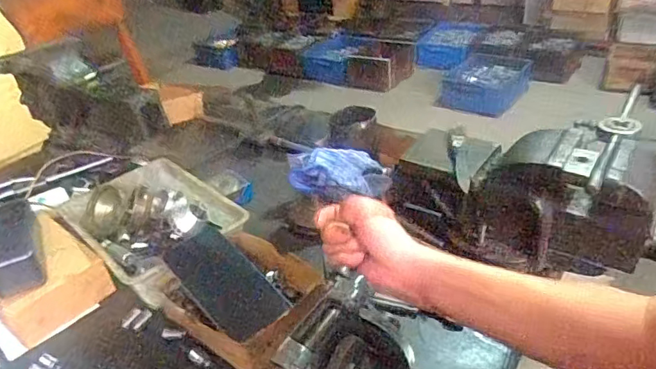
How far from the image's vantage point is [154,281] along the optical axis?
58.6 cm

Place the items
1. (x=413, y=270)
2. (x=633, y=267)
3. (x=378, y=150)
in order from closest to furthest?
(x=413, y=270), (x=633, y=267), (x=378, y=150)

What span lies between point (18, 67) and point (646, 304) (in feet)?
3.420

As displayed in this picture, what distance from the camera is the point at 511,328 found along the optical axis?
43.6cm

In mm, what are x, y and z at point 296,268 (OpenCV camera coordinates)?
(-39, 102, 608)

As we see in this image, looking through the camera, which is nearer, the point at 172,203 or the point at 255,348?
the point at 255,348

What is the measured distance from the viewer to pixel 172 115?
3.660ft

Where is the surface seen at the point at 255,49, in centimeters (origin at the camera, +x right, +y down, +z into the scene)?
(-41.3, -76.9, 286.1)

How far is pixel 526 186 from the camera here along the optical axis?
0.586 meters

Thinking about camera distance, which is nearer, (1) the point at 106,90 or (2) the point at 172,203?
(2) the point at 172,203

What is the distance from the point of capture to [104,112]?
960 millimetres

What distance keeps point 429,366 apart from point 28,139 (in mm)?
2063

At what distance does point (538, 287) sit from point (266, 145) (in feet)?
2.069

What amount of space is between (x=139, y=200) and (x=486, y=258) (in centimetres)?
50.7

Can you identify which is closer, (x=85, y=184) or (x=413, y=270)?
(x=413, y=270)

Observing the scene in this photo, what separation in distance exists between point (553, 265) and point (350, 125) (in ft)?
1.268

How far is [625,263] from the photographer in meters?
0.583

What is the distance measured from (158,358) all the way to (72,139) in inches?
24.13

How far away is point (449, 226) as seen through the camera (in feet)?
2.162

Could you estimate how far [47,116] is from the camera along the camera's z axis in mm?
993

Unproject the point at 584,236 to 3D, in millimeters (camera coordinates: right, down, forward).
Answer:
(303, 61, 591)

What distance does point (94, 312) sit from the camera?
0.623m

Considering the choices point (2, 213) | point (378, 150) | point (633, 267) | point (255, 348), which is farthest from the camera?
point (378, 150)
